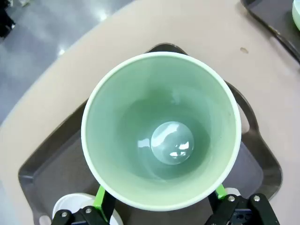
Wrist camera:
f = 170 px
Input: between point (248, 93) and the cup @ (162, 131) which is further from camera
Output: point (248, 93)
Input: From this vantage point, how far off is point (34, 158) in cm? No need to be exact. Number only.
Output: 25
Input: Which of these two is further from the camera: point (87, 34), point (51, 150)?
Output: point (87, 34)
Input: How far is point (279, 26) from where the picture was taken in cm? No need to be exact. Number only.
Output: 27
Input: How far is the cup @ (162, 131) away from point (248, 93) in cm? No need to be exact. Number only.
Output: 18
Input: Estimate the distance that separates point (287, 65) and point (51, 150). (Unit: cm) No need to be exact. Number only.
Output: 49
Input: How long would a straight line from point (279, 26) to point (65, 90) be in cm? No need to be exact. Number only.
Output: 49
